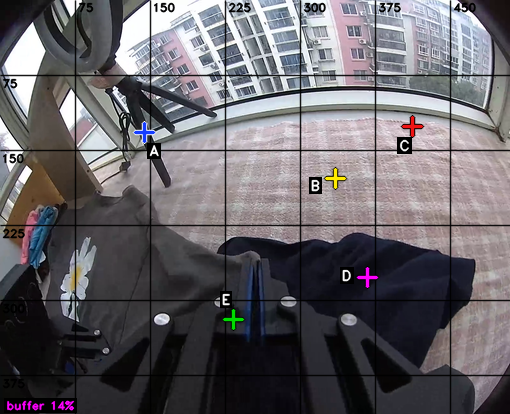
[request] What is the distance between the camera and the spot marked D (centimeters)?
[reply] 12.0
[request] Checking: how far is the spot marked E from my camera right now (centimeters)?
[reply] 6.6
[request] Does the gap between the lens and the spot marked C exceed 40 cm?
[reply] no
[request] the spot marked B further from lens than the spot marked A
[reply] no
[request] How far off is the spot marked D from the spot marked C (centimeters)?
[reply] 24.2
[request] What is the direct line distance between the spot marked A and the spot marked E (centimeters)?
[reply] 27.8
